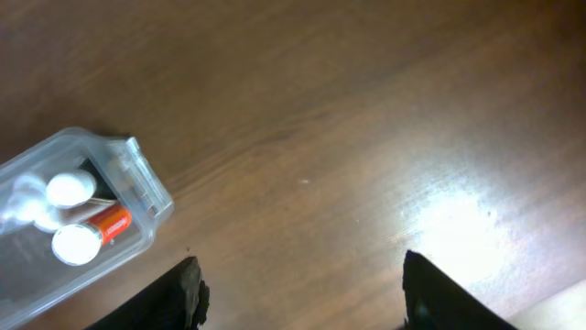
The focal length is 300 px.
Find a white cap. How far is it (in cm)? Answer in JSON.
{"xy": [76, 243], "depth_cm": 23.8}
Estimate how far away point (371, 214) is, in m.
0.389
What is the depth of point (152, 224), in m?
0.295
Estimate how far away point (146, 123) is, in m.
0.362
